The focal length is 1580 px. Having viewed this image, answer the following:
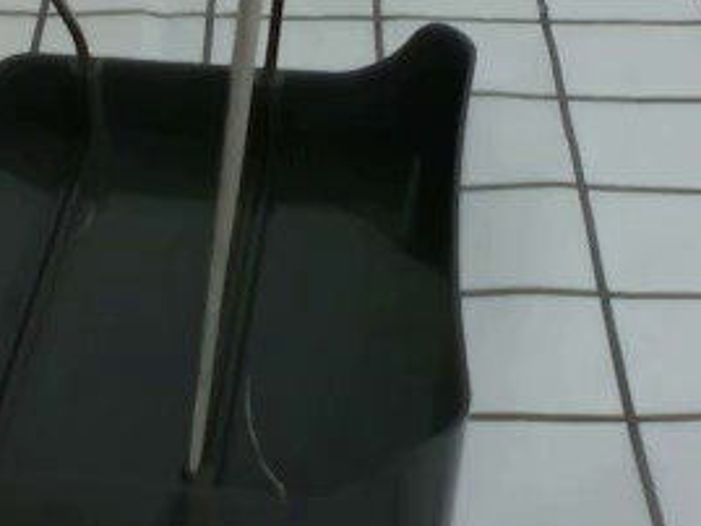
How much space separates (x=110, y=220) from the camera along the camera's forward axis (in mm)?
419

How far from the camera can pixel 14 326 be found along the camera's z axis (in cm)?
38.7

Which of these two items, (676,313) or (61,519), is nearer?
(61,519)

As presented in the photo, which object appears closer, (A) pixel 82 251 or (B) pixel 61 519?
(B) pixel 61 519

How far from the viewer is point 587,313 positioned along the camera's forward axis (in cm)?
41.1

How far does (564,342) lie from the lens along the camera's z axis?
402mm

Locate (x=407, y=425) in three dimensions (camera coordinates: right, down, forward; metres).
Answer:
(0.014, 0.039, 0.375)

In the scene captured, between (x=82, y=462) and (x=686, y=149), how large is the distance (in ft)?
0.68

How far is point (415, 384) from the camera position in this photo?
0.39 metres

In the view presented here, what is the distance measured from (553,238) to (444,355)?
0.195ft

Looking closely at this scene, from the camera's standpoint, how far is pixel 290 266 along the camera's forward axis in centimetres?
41.1

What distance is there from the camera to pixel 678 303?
0.42 metres

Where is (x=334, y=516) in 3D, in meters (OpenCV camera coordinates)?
(-0.003, 0.052, 0.323)

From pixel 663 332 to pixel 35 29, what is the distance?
0.694ft

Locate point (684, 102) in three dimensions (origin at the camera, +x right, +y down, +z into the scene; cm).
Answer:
(10.0, -4.8, 48.1)

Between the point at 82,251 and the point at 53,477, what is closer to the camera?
the point at 53,477

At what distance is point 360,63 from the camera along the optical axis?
0.48 meters

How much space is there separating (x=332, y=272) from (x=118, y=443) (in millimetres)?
79

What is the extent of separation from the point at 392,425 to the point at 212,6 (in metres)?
0.18

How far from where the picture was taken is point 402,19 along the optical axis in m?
0.50
